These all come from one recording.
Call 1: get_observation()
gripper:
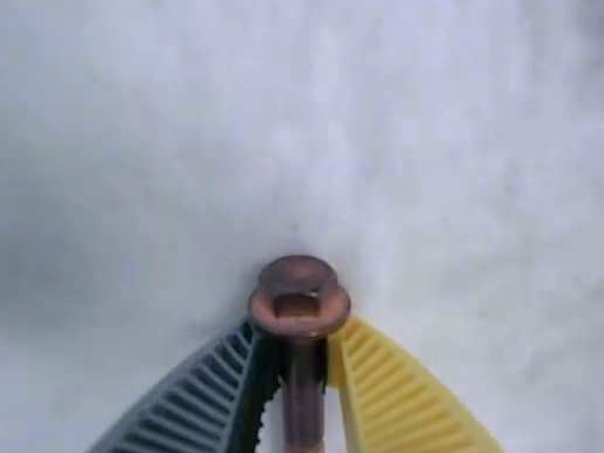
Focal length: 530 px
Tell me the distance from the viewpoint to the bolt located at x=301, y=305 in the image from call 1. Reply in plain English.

About 4.2 inches.

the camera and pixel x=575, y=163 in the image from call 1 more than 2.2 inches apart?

Yep.

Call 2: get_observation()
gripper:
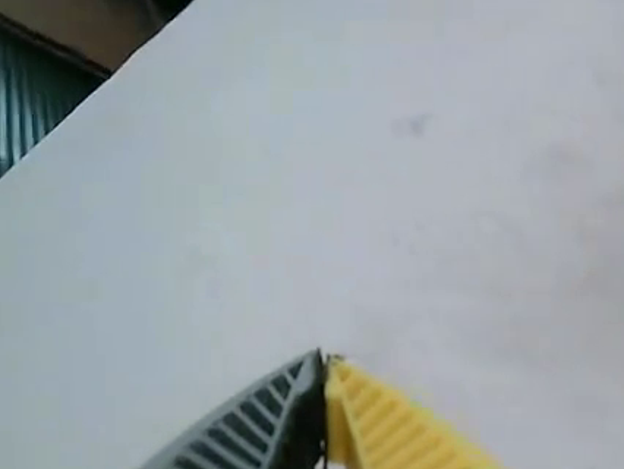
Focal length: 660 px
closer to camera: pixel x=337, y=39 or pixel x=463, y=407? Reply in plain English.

Pixel x=463, y=407 is nearer the lens.

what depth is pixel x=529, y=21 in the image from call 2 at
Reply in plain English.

11.7 inches or so.

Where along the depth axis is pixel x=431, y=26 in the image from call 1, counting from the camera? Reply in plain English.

3.8 inches from the camera.

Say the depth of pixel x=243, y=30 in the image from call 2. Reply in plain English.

17.0 inches.

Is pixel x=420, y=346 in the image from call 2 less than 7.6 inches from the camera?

Nope.

